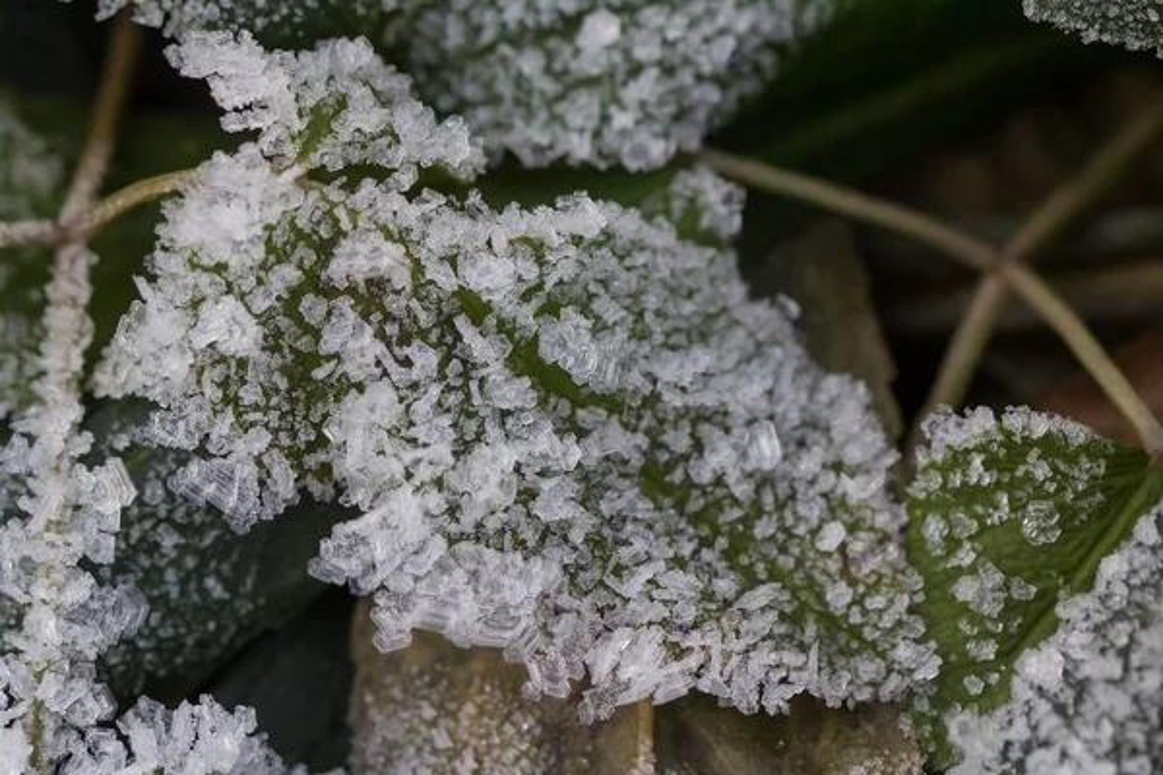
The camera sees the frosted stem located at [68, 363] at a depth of 95 millimeters.
